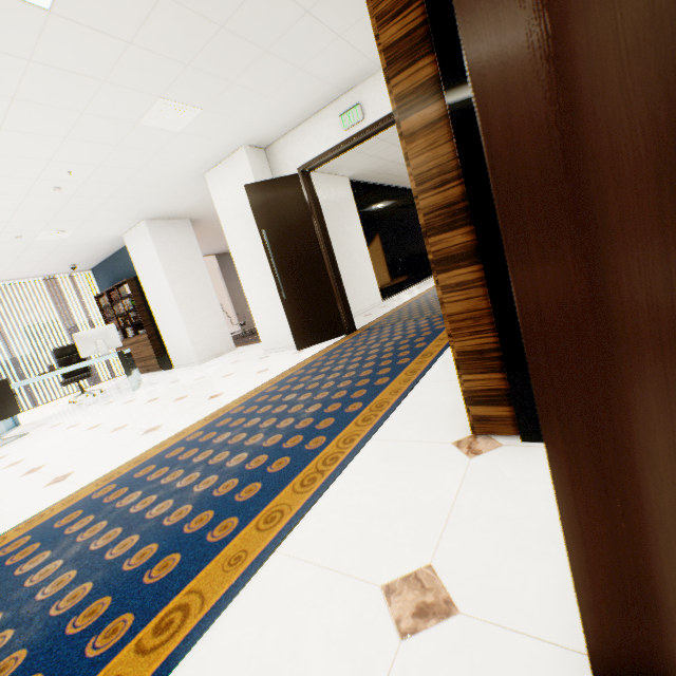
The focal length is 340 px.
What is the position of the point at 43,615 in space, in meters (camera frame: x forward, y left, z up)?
(1.23, 1.07, -1.01)

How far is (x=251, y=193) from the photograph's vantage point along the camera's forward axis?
4699mm

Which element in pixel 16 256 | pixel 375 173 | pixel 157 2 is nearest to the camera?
pixel 157 2

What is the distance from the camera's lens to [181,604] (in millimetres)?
1097

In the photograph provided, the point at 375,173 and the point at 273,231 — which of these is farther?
the point at 375,173

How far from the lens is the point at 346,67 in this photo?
12.0 feet

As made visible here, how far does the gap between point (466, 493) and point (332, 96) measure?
463 centimetres

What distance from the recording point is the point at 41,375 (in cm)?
552

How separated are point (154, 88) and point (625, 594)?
4.32 metres

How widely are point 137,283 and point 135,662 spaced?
8.12 metres

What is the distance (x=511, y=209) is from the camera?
1.60ft

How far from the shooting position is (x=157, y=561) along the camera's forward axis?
1.34 m

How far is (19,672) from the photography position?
103 cm

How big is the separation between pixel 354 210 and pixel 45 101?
573 centimetres

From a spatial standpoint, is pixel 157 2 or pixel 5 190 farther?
pixel 5 190

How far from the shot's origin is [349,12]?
291cm

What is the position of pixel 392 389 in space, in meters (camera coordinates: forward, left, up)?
(2.41, -0.39, -0.37)

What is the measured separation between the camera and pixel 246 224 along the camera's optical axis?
5.16 meters

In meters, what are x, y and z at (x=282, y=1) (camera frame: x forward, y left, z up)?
(2.61, 0.43, 2.59)

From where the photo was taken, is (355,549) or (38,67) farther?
(38,67)

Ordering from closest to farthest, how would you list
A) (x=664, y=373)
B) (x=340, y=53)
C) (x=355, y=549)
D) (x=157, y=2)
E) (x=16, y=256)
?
(x=664, y=373)
(x=355, y=549)
(x=157, y=2)
(x=340, y=53)
(x=16, y=256)

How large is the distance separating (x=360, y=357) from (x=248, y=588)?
2607 mm

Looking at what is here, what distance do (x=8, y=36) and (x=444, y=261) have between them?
3.23 meters
